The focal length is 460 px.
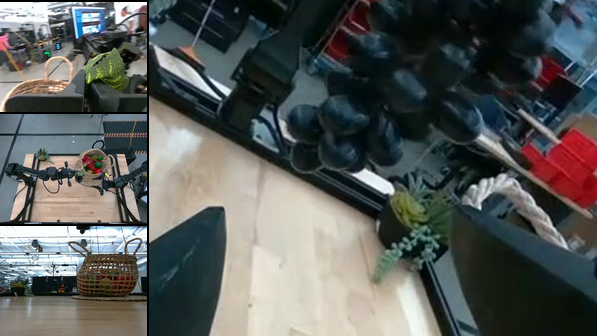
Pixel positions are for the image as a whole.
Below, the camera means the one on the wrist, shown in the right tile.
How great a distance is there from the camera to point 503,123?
346.0cm

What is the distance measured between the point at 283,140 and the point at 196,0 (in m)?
2.839

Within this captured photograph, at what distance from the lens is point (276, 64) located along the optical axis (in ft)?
2.057

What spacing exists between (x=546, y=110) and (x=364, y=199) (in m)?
3.892

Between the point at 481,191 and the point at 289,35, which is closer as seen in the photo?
the point at 481,191

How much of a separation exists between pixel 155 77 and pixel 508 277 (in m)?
0.623

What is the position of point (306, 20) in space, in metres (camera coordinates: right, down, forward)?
(-0.091, -0.200, 0.605)

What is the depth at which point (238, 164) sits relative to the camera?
24.84 inches

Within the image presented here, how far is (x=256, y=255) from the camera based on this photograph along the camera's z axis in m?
0.509

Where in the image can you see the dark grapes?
[432, 30]

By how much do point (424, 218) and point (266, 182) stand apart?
9.85 inches

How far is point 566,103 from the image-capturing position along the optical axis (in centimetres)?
425.3

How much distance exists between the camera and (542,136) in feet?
11.464

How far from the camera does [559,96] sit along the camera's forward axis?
168.82 inches

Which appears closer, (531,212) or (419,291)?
(531,212)

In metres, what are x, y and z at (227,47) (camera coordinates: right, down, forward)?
(-1.099, -0.913, 3.282)

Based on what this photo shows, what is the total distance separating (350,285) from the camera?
59.5cm
